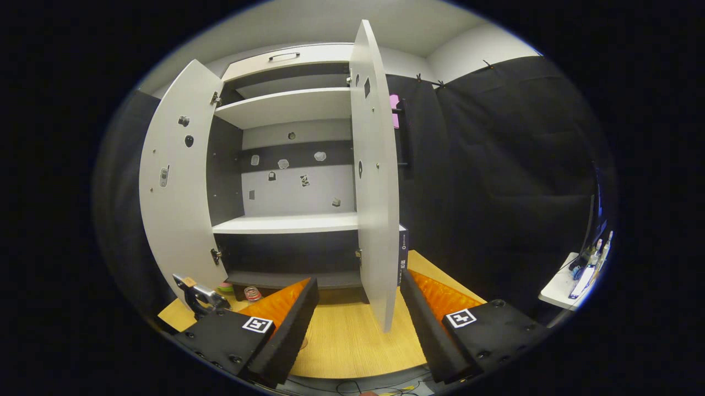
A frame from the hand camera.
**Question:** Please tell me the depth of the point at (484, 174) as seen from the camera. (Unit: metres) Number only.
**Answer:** 0.769

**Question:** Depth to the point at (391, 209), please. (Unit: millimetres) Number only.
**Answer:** 238

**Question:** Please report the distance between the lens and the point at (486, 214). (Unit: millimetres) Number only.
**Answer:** 789

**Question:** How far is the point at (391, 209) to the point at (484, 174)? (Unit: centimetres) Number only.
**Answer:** 88.3

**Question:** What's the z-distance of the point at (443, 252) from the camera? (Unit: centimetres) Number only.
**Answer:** 102.6

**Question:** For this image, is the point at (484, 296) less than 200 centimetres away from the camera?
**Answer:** Yes.

